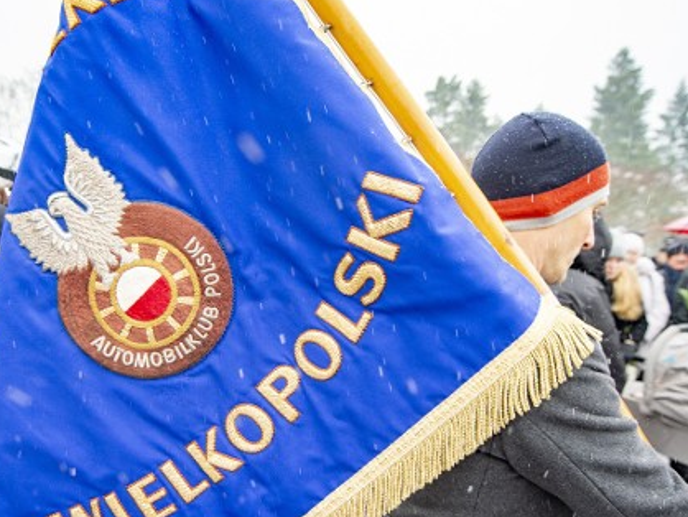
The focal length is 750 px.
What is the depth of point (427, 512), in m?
1.060
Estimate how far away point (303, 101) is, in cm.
93.2
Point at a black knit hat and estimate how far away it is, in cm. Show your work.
Position in the image: (542, 170)
Opposite edges: (473, 176), (608, 163)
Size in pixels = √((608 − 473)² + (176 − 163)²) = 136 px
Actual size ≈ 20.4 cm
Distance = focal length × actual size ÷ size in pixels = 750 × 20.4 ÷ 136 = 112.5 cm
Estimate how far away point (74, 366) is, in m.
1.054
